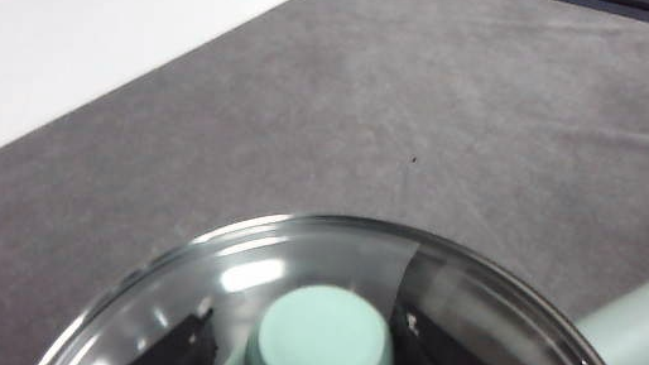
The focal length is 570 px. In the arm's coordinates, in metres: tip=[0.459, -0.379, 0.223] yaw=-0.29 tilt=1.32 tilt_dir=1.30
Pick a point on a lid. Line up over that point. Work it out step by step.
Lid: pixel (269, 284)
Going straight down, the gripper lands at: (309, 322)
Offset right in the image ≈ -0.017 m
Offset up in the image ≈ 0.058 m
Image right, in the arm's axes = (cos(yaw), sin(yaw)) = (cos(-0.29), sin(-0.29)) = (0.958, -0.286)
Image up, in the arm's axes = (-sin(yaw), cos(yaw)) = (0.286, 0.958)
Move = offset right * image right + offset up * image up = -0.017 * (0.958, -0.286) + 0.058 * (0.286, 0.958) = (0.000, 0.060) m
Target = tip + move = (0.459, -0.379) + (0.000, 0.060) = (0.459, -0.319) m
Distance to move = sqrt(0.000^2 + 0.060^2) = 0.060 m
Already lined up (within 0.02 m)? 0.060 >= 0.02, so no
